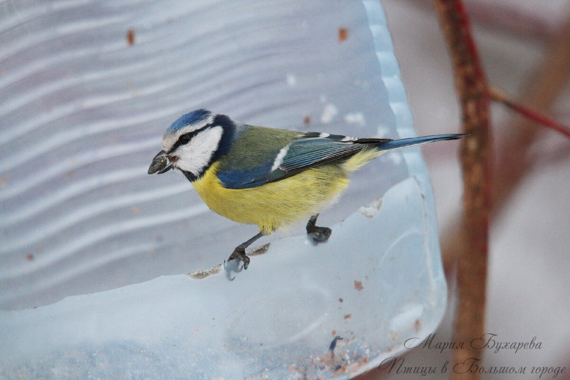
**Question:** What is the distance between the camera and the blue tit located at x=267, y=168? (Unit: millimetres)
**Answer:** 311 mm.

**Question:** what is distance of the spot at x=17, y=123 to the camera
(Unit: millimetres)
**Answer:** 321 mm.

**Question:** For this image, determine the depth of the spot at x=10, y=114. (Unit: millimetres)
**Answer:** 321 mm.

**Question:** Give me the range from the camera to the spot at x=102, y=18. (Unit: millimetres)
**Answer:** 333 mm.

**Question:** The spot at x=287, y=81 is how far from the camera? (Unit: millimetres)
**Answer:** 350 mm.

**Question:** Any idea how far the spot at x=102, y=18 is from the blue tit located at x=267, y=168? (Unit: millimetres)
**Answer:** 90 mm.

